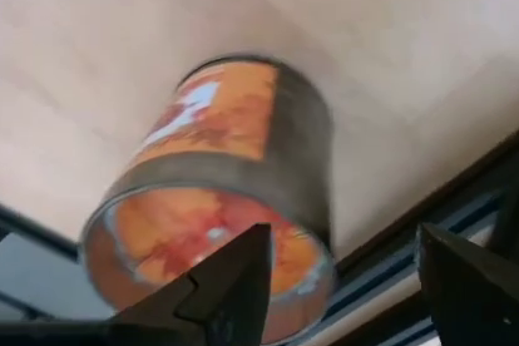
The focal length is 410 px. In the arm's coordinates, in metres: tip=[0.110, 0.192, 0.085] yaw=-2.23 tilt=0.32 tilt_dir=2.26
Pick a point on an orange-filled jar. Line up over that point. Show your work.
Orange-filled jar: at (227, 172)
Going straight down, the gripper lands at: (342, 83)
Offset right in the image ≈ -0.034 m
Offset up in the image ≈ 0.009 m (measured in the arm's xy plane; from this camera angle, the point appears below the landing spot)
Image right, in the arm's axes = (cos(yaw), sin(yaw)) = (cos(-2.23), sin(-2.23)) = (-0.612, -0.790)
Image up, in the arm's axes = (-sin(yaw), cos(yaw)) = (0.790, -0.612)
Move = offset right × image right + offset up × image up = -0.034 × (-0.612, -0.790) + 0.009 × (0.790, -0.612) = (0.028, 0.021) m
Goal = tip + move = (0.110, 0.192) + (0.028, 0.021) = (0.138, 0.213) m
Distance to move = √(0.028² + 0.021²) = 0.035 m
Lined up before the move (within 0.02 m)? 0.035 ≥ 0.02, so no
